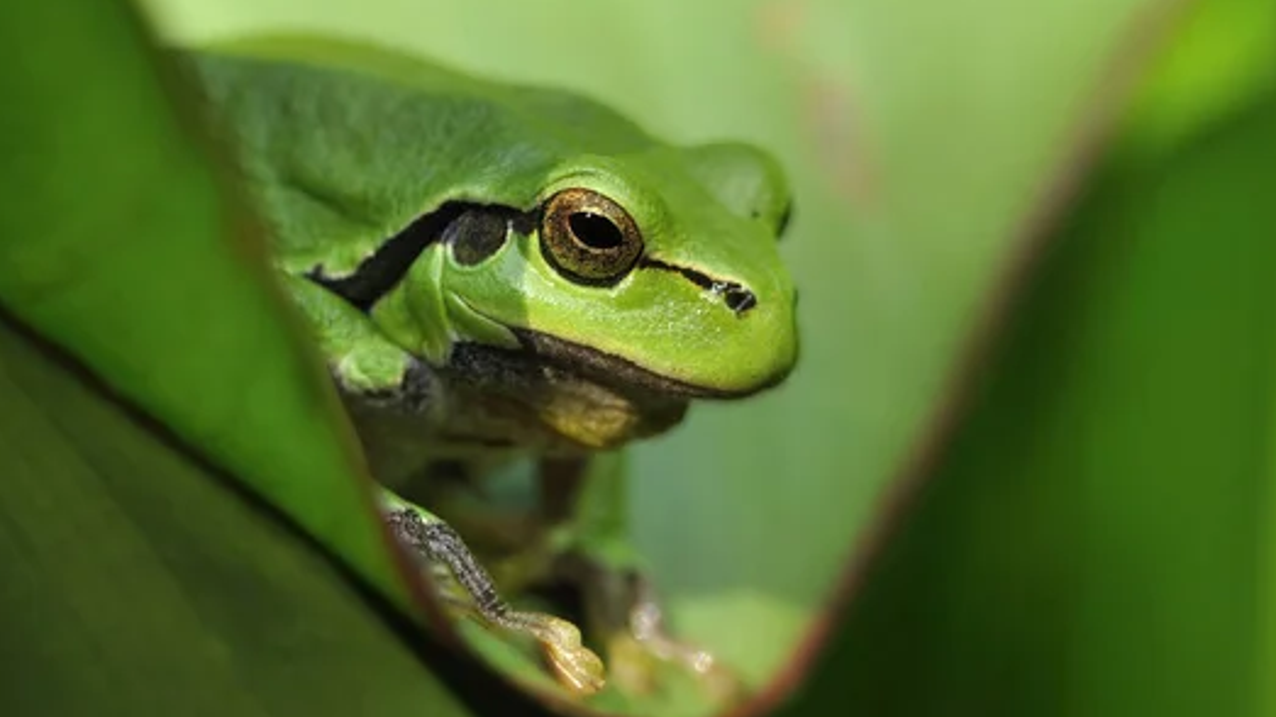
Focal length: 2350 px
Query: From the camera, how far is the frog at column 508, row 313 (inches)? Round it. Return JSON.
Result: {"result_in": 4}
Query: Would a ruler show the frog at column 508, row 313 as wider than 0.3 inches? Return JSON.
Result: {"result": true}
